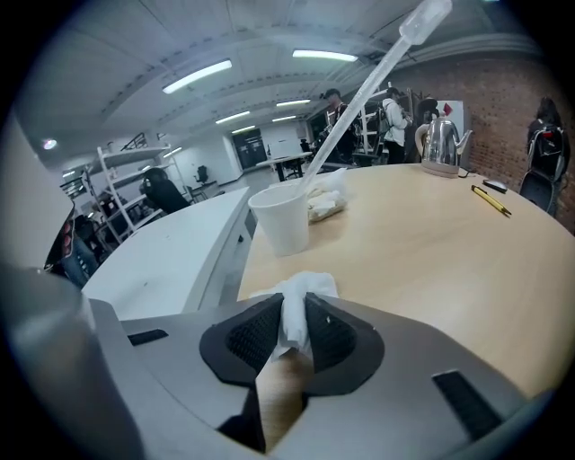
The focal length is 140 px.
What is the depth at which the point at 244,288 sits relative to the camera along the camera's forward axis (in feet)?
0.459

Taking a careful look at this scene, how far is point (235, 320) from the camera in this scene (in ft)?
0.212

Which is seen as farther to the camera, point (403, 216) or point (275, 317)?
point (403, 216)

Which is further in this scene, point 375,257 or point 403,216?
point 403,216

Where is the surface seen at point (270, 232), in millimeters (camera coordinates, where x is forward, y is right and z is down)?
(152, -26, 3)

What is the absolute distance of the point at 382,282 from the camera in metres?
0.113

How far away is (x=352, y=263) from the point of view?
141 millimetres

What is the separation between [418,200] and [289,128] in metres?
6.028

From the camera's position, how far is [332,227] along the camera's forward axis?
20.3cm

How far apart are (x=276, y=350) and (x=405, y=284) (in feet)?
0.426

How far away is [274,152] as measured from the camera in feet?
6.810

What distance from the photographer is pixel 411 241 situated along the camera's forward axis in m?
0.143

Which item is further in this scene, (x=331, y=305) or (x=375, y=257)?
(x=375, y=257)

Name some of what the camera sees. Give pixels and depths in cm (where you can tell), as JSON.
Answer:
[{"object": "paper cup", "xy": [282, 219], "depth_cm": 13.9}, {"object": "wooden table", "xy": [432, 242]}, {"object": "crumpled white tissue", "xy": [296, 292], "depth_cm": 10.8}, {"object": "clear pipette", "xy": [374, 80]}]

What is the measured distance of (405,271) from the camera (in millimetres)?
114

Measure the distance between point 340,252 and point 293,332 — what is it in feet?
0.339

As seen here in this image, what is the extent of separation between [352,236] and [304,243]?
0.223 feet

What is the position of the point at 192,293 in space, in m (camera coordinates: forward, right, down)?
(0.140, -0.129, 0.082)
